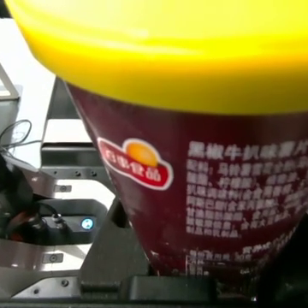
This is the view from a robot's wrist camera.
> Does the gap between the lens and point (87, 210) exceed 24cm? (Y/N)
Y
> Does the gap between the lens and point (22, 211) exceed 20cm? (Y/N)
Y
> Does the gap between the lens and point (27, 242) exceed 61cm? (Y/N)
N
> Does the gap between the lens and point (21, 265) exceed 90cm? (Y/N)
N
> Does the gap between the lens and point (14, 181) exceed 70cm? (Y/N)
N
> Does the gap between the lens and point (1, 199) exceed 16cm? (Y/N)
Y
